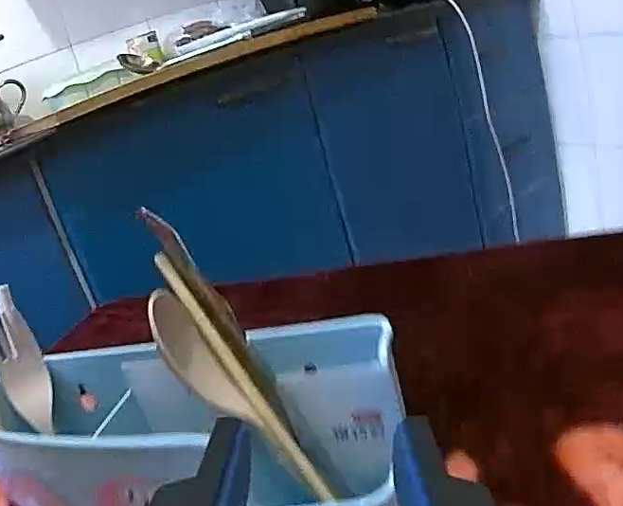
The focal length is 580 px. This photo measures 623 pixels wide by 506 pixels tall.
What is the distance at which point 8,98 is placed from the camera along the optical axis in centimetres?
105.4

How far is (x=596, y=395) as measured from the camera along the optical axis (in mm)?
277

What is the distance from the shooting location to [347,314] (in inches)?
17.12

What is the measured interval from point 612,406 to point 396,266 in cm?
24.4

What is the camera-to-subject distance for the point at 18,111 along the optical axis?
106.4 centimetres

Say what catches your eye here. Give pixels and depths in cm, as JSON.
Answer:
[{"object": "pale fork", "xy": [23, 363], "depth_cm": 25.8}, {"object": "dark red patterned cloth", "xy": [553, 348], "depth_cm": 32.6}, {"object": "wooden spoon", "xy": [186, 348], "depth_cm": 21.5}]

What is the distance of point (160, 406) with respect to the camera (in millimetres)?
250

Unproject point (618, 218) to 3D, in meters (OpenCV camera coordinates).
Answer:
(0.837, -0.103, 1.428)

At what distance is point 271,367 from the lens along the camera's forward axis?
228mm

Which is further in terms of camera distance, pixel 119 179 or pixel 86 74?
pixel 86 74

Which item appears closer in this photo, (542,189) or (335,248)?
(335,248)

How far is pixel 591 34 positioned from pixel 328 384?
1379 mm

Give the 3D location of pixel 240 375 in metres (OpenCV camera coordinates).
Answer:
(-0.028, 0.048, 0.223)

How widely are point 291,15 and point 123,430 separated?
3.067ft

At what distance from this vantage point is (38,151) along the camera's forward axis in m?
0.714

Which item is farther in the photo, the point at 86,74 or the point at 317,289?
the point at 86,74

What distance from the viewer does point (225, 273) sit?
3.018 feet

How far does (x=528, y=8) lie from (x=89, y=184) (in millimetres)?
1160
